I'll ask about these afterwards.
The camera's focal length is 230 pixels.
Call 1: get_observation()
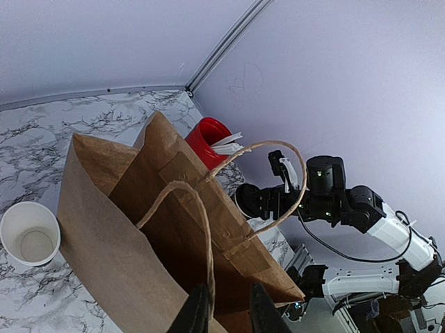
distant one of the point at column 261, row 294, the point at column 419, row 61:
the point at column 419, row 61
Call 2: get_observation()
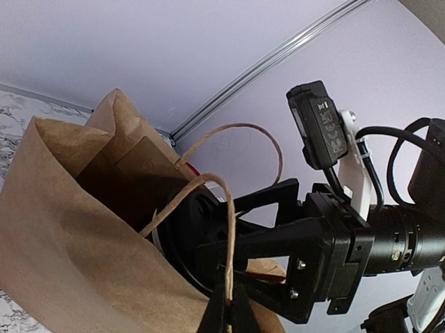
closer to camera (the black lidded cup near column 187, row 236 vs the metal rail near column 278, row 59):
the black lidded cup
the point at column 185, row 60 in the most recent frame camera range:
23.3 in
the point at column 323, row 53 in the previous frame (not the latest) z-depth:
22.9 in
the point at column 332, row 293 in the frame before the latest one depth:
19.4 in
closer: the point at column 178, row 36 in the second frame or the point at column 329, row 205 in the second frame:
the point at column 329, row 205 in the second frame
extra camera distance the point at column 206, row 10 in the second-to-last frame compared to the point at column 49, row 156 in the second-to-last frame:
6.2 in
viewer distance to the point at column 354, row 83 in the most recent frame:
22.8 in
